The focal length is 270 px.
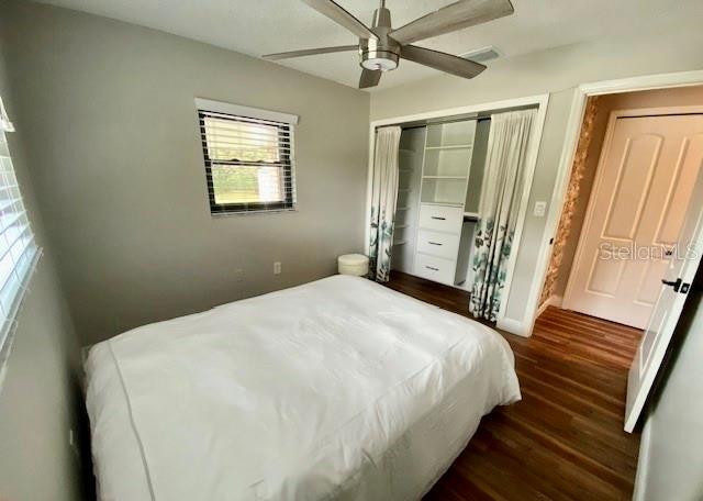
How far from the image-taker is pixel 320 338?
133 centimetres

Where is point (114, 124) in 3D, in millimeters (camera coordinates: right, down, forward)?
(-1635, -869, 1855)

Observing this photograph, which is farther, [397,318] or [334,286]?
[334,286]

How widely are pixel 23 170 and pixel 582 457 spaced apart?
3.37 meters

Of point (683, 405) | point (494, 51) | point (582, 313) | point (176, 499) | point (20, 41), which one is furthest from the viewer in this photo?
point (582, 313)

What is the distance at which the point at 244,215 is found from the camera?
8.40 feet

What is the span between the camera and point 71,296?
1.89 m

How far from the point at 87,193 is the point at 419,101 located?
2.95m

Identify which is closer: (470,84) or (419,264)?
(470,84)

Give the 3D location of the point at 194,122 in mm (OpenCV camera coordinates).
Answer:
(-1247, -1020, 2141)

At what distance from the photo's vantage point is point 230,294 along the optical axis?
8.54 ft

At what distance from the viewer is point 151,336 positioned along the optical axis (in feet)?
4.25

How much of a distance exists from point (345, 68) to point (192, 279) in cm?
239

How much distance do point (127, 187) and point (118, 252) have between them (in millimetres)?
487

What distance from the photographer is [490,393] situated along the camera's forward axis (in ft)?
4.66

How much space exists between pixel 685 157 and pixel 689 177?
171 mm

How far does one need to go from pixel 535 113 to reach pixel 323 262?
98.1 inches

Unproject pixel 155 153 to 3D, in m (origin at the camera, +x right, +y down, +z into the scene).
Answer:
(-1.48, -0.73, 2.03)

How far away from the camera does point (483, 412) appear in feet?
4.58

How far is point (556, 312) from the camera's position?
295 cm

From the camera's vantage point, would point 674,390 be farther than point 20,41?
No

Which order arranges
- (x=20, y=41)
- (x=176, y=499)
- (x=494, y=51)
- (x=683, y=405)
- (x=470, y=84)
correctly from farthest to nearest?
(x=470, y=84) > (x=494, y=51) > (x=20, y=41) > (x=683, y=405) > (x=176, y=499)

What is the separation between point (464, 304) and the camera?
312 centimetres
